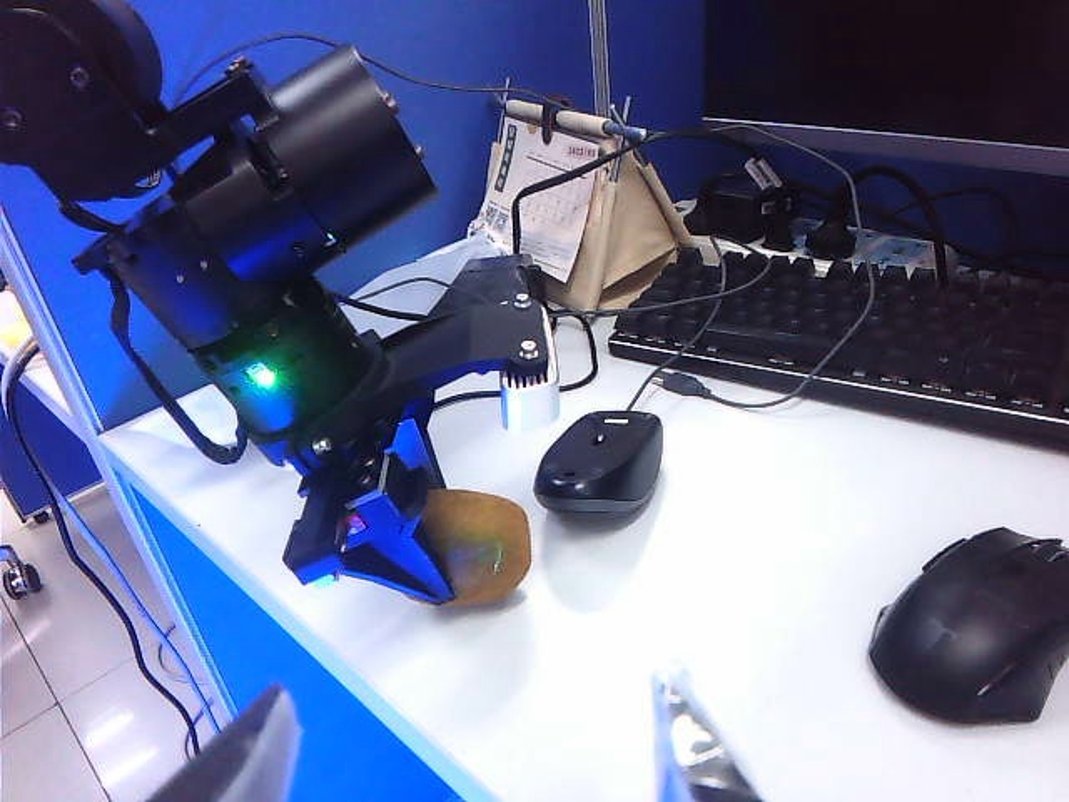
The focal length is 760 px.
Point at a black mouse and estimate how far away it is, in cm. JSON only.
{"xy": [971, 647], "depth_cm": 30.0}
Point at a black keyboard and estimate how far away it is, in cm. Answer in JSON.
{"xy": [971, 351], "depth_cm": 46.2}
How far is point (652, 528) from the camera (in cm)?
41.5
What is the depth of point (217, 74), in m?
0.540
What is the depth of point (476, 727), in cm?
32.4
